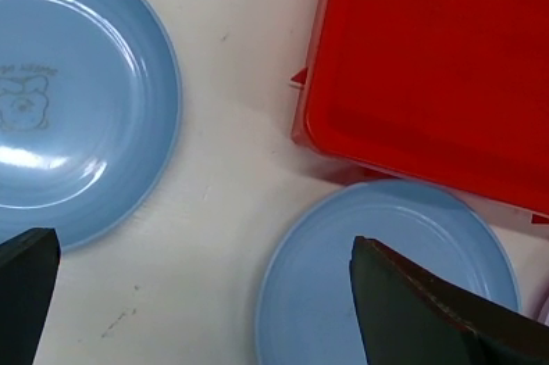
quick check: gripper to the left of the light blue plate located at (10, 96)? (yes/no)

no

Would the fingertips stop short of the light blue plate located at (10, 96) with the gripper advancing 90 mm? (yes/no)

yes

